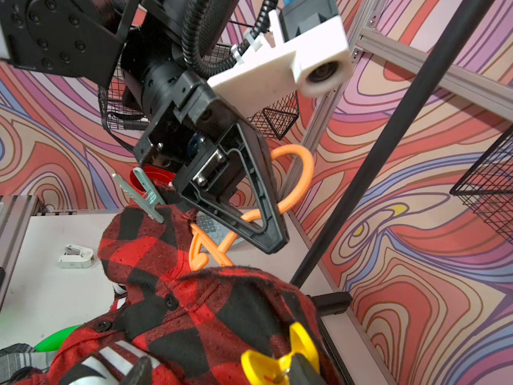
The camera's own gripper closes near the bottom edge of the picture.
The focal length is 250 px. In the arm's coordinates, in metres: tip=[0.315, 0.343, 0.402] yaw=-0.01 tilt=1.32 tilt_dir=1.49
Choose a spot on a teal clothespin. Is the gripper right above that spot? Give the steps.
Teal clothespin: at (152, 215)
Where the gripper would land: below the picture
Error right in the picture ~ -0.058 m
Error up in the picture ~ 0.149 m
Picture right, in the arm's axes = (cos(yaw), sin(yaw)) = (cos(-0.01), sin(-0.01)) = (1.000, -0.010)
Picture up, in the arm's axes = (-sin(yaw), cos(yaw)) = (0.010, 1.000)
Move = error right * picture right + error up * picture up = -0.058 * (1.000, -0.010) + 0.149 * (0.010, 1.000) = (-0.057, 0.150) m
New position = tip + move = (0.315, 0.343) + (-0.057, 0.150) = (0.258, 0.493) m
Distance to move = sqrt((-0.057)**2 + 0.150**2) = 0.160 m
Lined up (within 0.02 m)? 0.160 >= 0.02, so no
